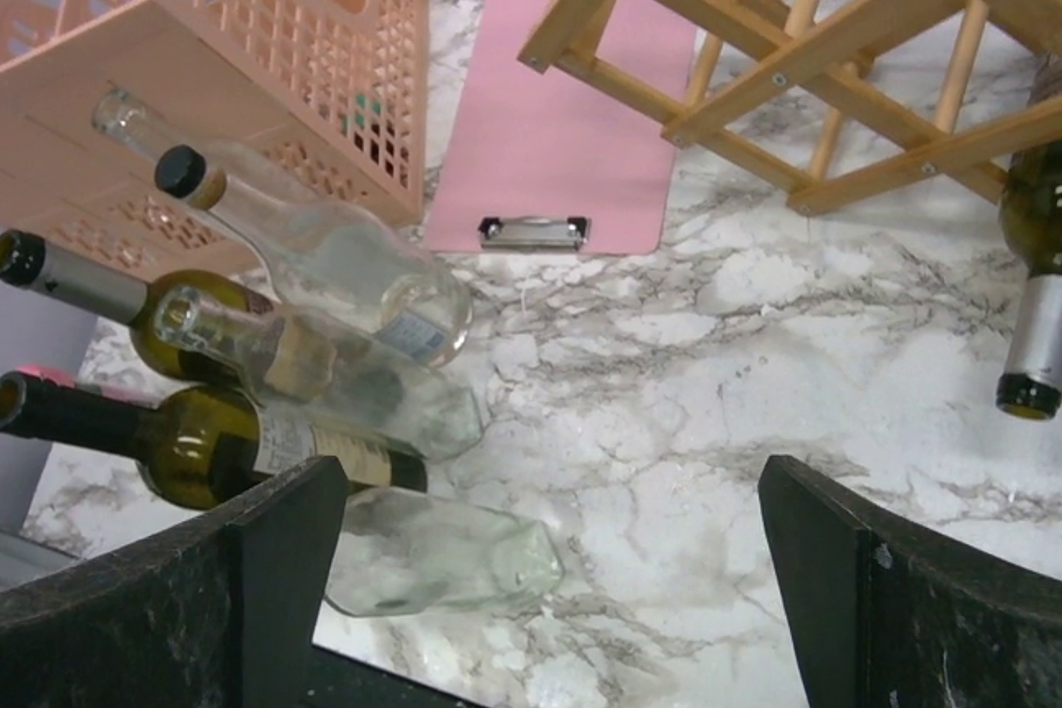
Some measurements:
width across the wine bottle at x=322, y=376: 0.06 m
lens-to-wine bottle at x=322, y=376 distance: 0.44 m
